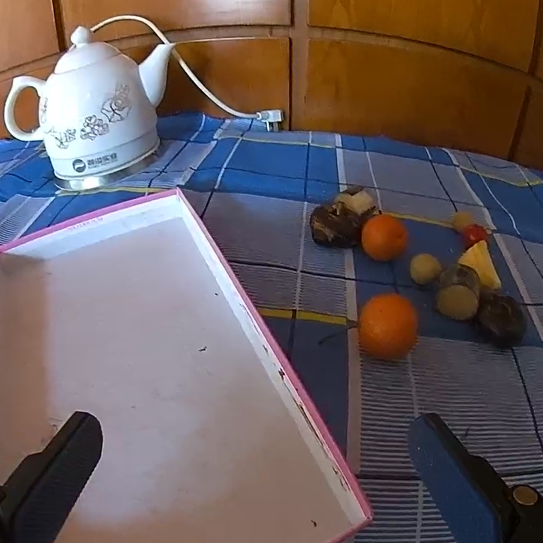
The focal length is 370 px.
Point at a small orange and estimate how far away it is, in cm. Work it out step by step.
Location: (389, 319)
Opposite edges: (387, 293), (387, 358)
Apparent size = 358 - 293 = 65 px
True size ≈ 4.0 cm
Depth = focal length × true size / apparent size = 370 × 4.0 / 65 = 22.8 cm
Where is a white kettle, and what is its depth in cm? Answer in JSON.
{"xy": [99, 100], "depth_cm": 33.6}
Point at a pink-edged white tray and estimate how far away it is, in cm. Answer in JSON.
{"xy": [119, 314], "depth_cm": 25.3}
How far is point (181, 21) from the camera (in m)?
0.416
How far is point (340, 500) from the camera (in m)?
0.160
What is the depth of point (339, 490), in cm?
15.7
